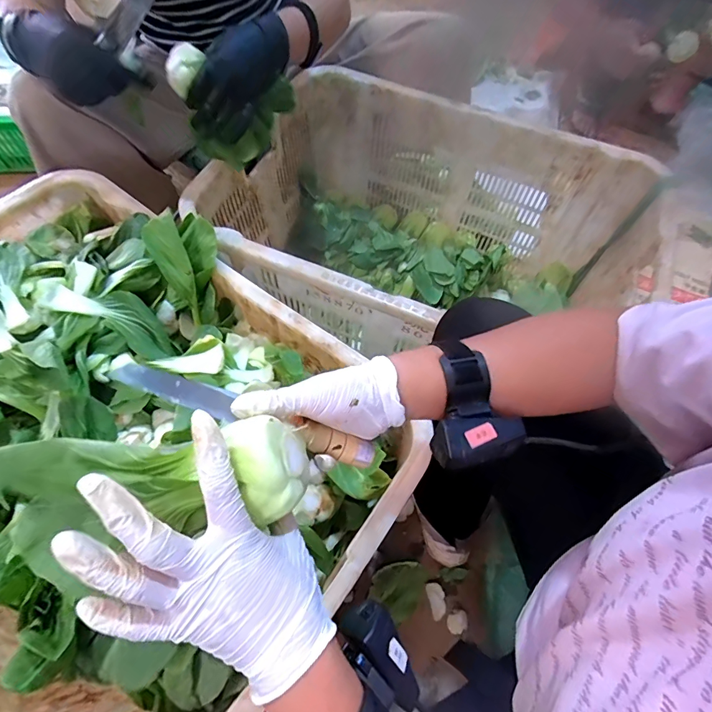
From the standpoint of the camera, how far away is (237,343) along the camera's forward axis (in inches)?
20.86

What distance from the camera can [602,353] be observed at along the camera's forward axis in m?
0.338

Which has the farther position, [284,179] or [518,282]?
[518,282]

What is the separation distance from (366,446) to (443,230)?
702 millimetres

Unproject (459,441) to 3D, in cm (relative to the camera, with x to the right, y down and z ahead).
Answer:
(7.6, 6.3, 30.5)

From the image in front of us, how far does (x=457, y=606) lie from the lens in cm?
67.5

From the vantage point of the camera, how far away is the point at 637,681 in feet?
0.723

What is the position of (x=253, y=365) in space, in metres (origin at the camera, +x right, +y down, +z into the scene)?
(-0.130, 0.012, 0.524)

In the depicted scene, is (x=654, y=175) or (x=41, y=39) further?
(x=654, y=175)

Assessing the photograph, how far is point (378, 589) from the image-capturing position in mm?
678

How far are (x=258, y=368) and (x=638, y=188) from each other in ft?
2.229

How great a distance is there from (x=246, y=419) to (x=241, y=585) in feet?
0.321

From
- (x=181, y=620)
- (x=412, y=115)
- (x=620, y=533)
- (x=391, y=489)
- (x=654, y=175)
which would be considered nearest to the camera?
(x=181, y=620)

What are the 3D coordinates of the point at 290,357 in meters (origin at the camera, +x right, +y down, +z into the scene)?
(-0.075, 0.002, 0.474)

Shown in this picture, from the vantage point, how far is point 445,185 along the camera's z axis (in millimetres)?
862

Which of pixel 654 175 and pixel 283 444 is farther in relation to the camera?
pixel 654 175

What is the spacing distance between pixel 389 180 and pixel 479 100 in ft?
2.252

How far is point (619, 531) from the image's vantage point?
26.8 centimetres

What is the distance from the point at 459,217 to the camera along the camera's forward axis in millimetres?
917

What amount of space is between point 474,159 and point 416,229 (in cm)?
18.5

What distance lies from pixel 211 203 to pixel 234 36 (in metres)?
0.217

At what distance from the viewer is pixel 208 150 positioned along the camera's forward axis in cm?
59.6

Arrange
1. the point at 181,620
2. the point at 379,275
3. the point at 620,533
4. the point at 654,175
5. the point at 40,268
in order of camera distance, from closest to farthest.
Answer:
the point at 181,620
the point at 620,533
the point at 40,268
the point at 654,175
the point at 379,275
